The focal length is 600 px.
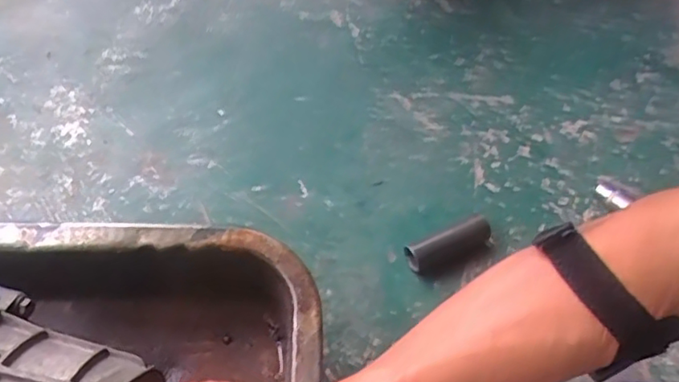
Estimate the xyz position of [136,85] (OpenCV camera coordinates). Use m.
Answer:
(-0.215, -0.111, 0.633)

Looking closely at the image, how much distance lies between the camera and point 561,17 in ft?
2.344

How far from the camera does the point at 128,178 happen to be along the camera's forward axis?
0.580m

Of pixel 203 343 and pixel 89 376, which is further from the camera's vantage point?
pixel 203 343

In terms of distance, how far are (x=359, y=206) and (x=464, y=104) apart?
17.3 cm

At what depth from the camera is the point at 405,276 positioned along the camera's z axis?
0.561 meters

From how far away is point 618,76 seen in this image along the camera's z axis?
27.59 inches

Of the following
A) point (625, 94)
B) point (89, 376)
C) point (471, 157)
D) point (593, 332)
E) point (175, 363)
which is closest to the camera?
point (593, 332)

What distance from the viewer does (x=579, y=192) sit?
614mm

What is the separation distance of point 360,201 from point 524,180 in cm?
17.1

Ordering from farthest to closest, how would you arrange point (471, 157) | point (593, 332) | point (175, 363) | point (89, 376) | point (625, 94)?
point (625, 94) → point (471, 157) → point (175, 363) → point (89, 376) → point (593, 332)

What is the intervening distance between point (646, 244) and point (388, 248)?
296mm

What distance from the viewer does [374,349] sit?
53.0 cm

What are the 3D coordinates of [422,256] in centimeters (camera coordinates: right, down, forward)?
(7.5, 5.9, 54.8)

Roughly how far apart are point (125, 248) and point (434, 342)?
245mm

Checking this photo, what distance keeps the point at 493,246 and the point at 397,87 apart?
0.200m

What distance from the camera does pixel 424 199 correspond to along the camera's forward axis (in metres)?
0.600

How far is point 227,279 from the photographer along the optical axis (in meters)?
0.527

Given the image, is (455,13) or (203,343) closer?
(203,343)

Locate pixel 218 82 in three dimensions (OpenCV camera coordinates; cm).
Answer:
(-12.8, -11.5, 63.5)

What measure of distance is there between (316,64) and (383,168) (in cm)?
13.8

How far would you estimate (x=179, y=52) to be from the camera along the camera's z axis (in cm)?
65.4

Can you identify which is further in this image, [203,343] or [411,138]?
[411,138]
